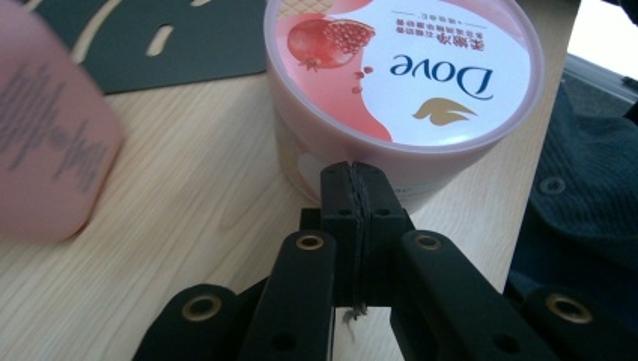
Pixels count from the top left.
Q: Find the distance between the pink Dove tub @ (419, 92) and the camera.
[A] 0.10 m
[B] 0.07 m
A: [A] 0.10 m
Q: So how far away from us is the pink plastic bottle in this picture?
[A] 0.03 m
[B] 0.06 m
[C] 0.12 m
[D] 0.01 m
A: [C] 0.12 m
